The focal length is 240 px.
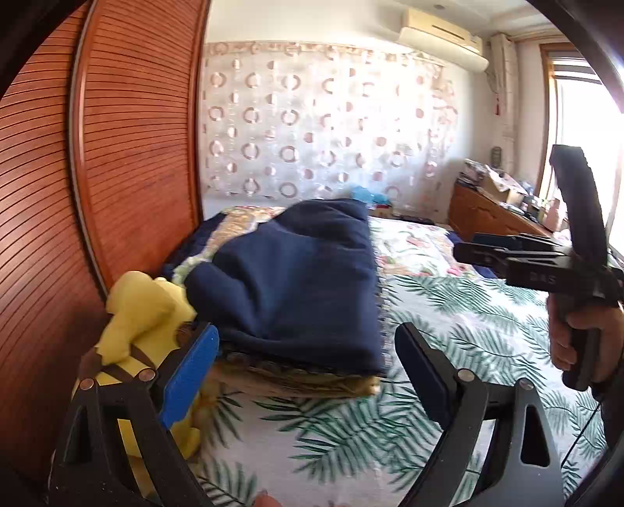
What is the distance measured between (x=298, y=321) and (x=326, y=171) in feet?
6.085

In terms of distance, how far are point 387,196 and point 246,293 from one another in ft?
6.453

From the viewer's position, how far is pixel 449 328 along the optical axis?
0.891 feet

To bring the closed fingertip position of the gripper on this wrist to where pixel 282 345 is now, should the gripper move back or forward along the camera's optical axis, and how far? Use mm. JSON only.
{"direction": "forward", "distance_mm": 35}

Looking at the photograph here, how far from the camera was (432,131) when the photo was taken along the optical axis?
5.252 feet

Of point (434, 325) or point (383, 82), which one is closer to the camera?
point (434, 325)

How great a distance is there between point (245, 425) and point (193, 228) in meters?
1.099

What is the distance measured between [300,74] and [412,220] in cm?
151.5

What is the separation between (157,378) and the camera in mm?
65

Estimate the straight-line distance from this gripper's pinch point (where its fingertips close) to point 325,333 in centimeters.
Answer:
4.9

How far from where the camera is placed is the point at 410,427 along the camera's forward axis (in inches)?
6.44

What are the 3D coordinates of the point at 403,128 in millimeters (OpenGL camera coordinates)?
(781, 1087, -1628)

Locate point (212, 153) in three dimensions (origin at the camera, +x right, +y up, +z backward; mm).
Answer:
(-797, 921, -1783)

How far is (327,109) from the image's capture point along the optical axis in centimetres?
159.7

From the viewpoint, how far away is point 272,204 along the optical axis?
200.3cm

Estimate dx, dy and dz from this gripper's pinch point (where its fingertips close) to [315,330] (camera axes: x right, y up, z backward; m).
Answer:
(0.007, -0.017, -0.046)

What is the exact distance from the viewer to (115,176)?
0.507 m

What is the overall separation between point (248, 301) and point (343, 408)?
0.128 metres

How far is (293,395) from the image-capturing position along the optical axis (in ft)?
0.630

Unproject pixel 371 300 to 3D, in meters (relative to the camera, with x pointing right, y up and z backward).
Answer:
(0.056, -0.033, -0.203)

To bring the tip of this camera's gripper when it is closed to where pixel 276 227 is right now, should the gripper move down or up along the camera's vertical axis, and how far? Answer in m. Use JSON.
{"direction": "up", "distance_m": 0.075}

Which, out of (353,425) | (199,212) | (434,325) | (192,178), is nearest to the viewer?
(353,425)

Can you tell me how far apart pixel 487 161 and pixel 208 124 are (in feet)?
8.390

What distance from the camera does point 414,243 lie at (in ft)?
3.677

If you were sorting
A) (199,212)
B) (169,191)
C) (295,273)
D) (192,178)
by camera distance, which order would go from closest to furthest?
(295,273)
(169,191)
(192,178)
(199,212)

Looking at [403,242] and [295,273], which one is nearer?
[295,273]

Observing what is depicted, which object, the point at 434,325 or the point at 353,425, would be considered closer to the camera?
the point at 353,425
